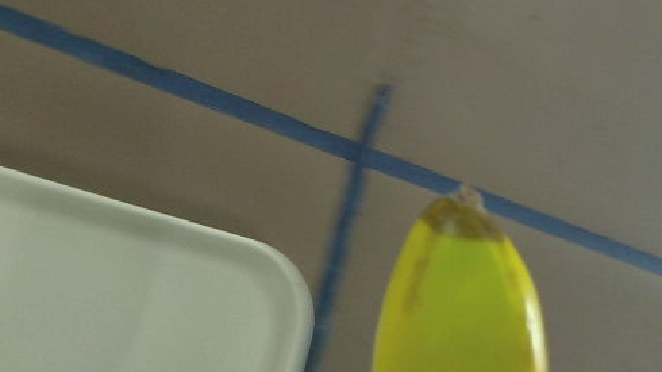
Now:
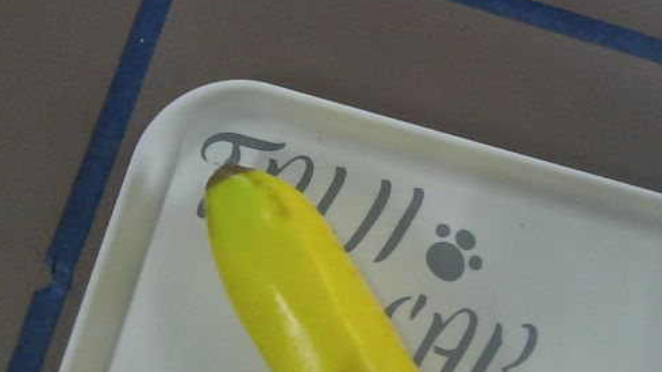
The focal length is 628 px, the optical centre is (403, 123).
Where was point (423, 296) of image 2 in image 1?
out of view
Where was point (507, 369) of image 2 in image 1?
out of view
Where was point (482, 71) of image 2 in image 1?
out of view
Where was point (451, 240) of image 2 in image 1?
out of view
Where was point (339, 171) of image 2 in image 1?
out of view
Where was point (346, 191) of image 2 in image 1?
out of view
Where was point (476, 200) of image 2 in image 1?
out of view
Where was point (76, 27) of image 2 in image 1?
out of view
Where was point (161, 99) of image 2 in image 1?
out of view
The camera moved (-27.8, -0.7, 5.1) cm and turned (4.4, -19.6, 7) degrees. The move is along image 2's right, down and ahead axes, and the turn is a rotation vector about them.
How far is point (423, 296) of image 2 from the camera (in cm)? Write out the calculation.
Match in image 1: out of view, so can't triangulate
Depth by eye ≈ 21.6 cm
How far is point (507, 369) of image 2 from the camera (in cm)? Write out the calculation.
Match in image 1: out of view, so can't triangulate
Depth by eye ≈ 21.5 cm
